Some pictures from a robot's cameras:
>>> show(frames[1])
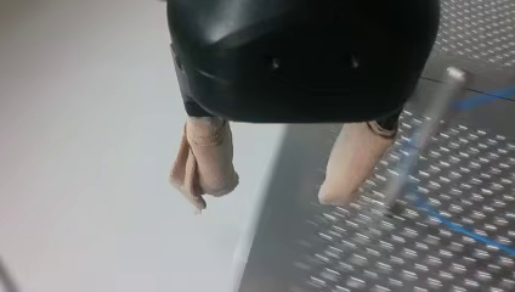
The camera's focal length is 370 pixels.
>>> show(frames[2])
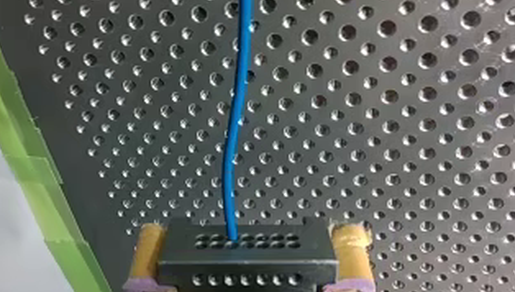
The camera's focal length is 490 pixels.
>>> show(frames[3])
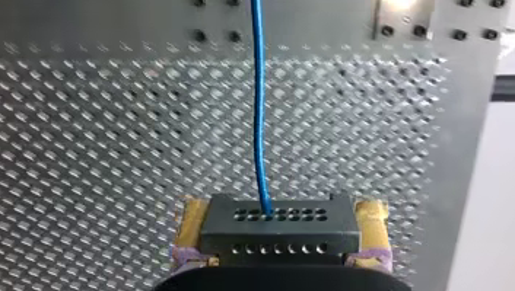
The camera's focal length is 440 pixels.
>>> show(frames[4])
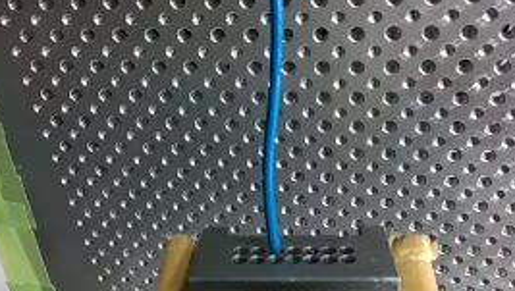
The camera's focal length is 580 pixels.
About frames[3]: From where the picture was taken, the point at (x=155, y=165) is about 17.6 inches away.
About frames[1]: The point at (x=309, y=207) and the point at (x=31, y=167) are 10.5 inches apart.
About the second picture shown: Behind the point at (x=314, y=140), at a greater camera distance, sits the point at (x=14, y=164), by 2.9 inches.
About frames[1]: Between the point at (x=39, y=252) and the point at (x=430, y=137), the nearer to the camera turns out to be the point at (x=430, y=137).
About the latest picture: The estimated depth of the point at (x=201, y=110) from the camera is 14.7 inches.
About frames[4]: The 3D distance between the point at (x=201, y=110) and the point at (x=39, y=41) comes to 4.2 inches.
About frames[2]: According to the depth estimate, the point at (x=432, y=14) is 10.0 inches from the camera.
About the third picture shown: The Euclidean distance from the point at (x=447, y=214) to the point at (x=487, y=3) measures 8.8 inches.
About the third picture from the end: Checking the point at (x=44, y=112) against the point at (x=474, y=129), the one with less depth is the point at (x=474, y=129).
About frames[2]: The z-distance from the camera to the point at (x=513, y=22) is 9.8 inches.
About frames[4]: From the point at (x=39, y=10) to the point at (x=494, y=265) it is 13.4 inches.
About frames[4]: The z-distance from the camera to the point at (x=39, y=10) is 14.0 inches.
